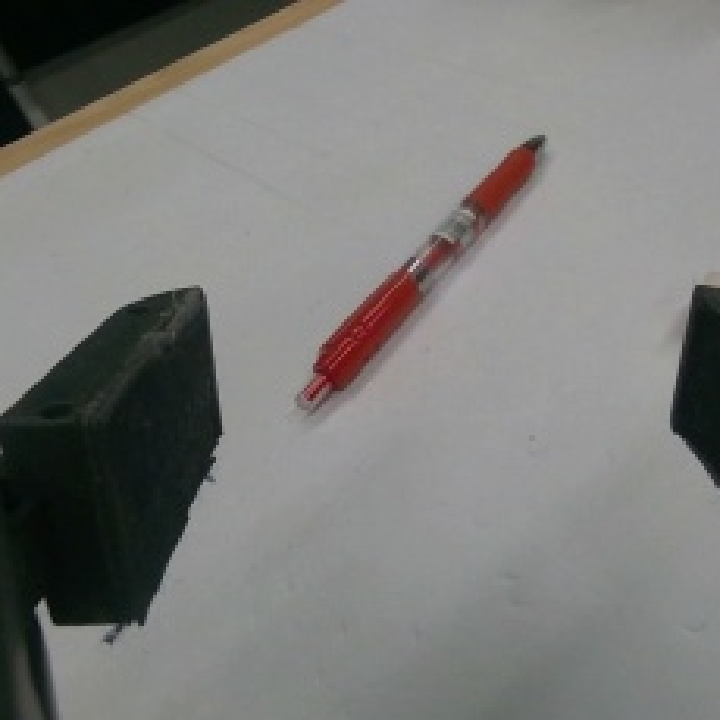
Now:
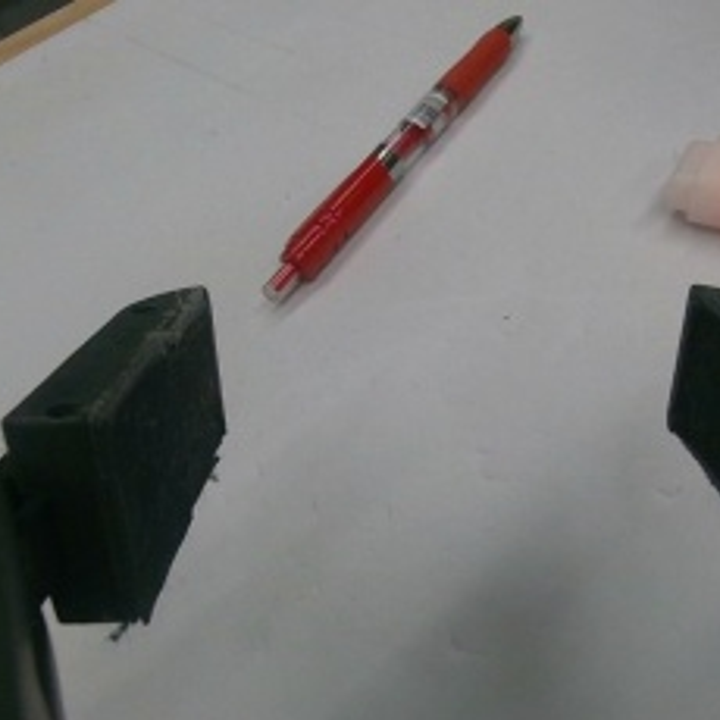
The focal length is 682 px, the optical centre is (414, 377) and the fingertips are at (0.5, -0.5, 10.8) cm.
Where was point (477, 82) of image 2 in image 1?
[503, 198]
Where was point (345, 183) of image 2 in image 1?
[376, 294]
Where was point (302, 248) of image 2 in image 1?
[334, 359]
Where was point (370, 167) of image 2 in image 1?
[401, 280]
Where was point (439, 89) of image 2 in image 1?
[467, 205]
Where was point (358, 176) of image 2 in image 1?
[389, 289]
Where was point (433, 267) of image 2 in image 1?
[461, 382]
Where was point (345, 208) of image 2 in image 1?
[377, 320]
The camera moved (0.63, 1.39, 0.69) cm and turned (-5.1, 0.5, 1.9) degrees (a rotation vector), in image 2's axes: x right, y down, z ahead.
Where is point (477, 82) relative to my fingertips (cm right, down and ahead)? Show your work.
Same point in image 1: (503, 198)
Lens distortion: small
With the camera's turn undone = (503, 198) rotated by (5.1, -0.5, -1.9) degrees = (492, 129)
Shift in y = 129 − 82 = 47 px
Pixels from centre = 129 − 377 = -248 px
Depth = (focal length × move down − pixels from centre × move ahead) / shift = (682 × 1.39 − (-248) × 0.69) / 47 = (947.98 − (-171.12)) / 47 = 1119.1 / 47 = 23.8 cm
Right of the camera = (x − centre x) × depth / focal length = (477 − 414) × 23.8 / 682 = 2.2 cm
Down from the camera = (y − centre y) × depth / focal length = (82 − 377) × 23.8 / 682 = -10.3 cm
From the fingertips = (right, down, depth) − fingertips = (2.2, -10.3, 23.8) − (0.5, -0.5, 10.8) = (1.7, -9.8, 13.0) cm
Between the fingers? no
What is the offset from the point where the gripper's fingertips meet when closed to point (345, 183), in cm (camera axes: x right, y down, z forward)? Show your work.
Same point in image 1: (376, 294)
Lens distortion: small
With the camera's turn undone = (376, 294) rotated by (5.1, -0.5, -1.9) degrees = (366, 233)
Shift in y = 233 − 183 = 50 px
Pixels from centre = 233 − 377 = -144 px
Depth = (focal length × move down − pixels from centre × move ahead) / shift = (682 × 1.39 − (-144) × 0.69) / 50 = (947.98 − (-99.36)) / 50 = 1047.34 / 50 = 20.9 cm
Right of the camera = (x − centre x) × depth / focal length = (345 − 414) × 20.9 / 682 = -2.1 cm
Down from the camera = (y − centre y) × depth / focal length = (183 − 377) × 20.9 / 682 = -5.9 cm
From the fingertips = (right, down, depth) − fingertips = (-2.1, -5.9, 20.9) − (0.5, -0.5, 10.8) = (-2.6, -5.4, 10.1) cm
Between the fingers? no
